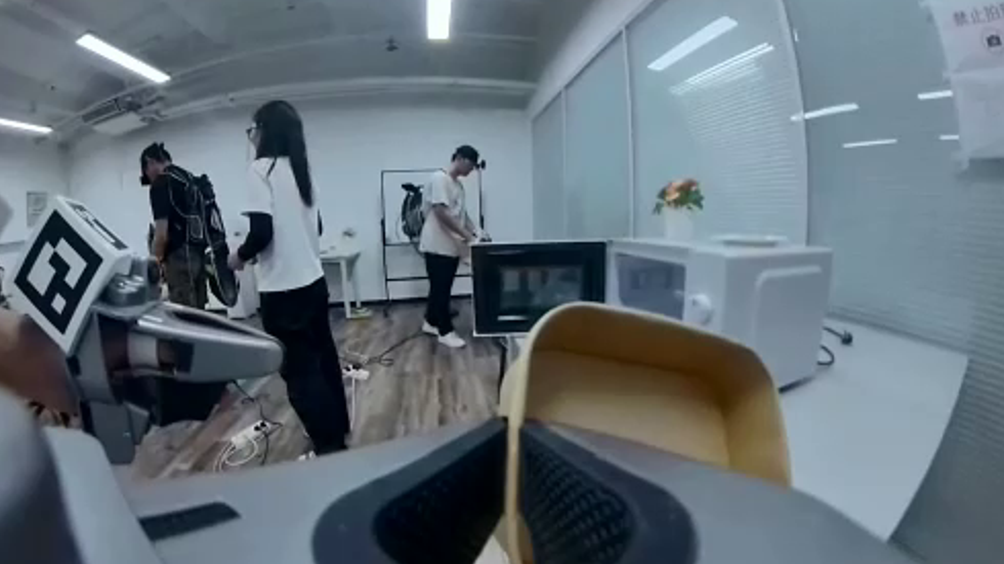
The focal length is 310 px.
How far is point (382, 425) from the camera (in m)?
1.50
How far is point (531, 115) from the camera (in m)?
3.64
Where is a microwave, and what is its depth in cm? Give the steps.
Location: (519, 282)
Opposite edges: (474, 289), (605, 285)
Apparent size = sqrt((605 - 474)^2 + (289 - 285)^2) = 131 px
Physical size ≈ 34.1 cm
Depth = focal length * physical size / apparent size = 310 * 34.1 / 131 = 80.7 cm
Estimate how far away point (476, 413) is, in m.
1.67
